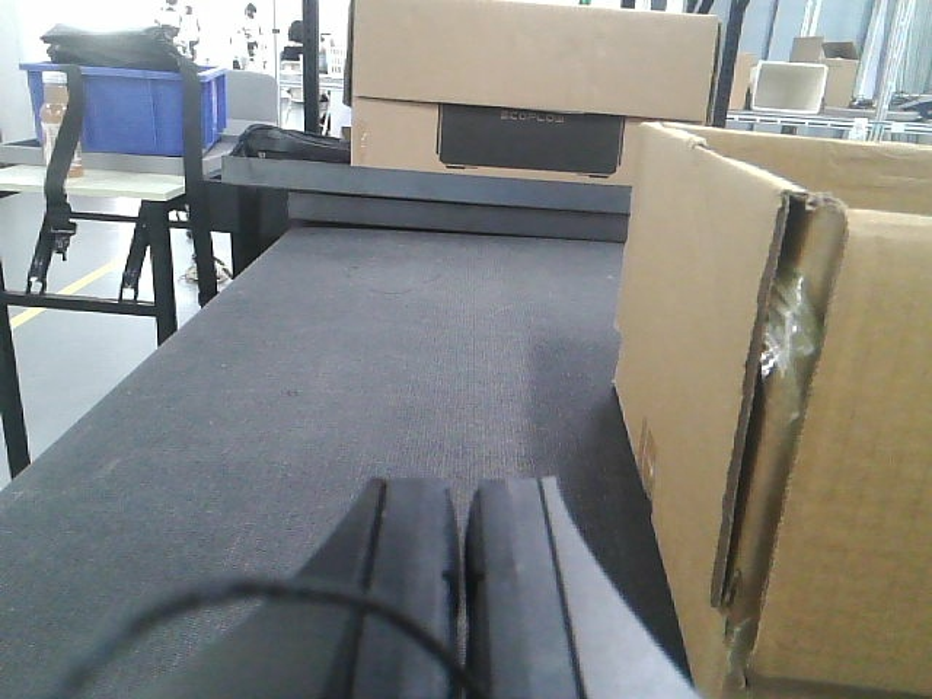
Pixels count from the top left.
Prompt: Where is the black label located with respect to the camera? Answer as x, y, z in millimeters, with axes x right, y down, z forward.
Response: 56, -233, 929

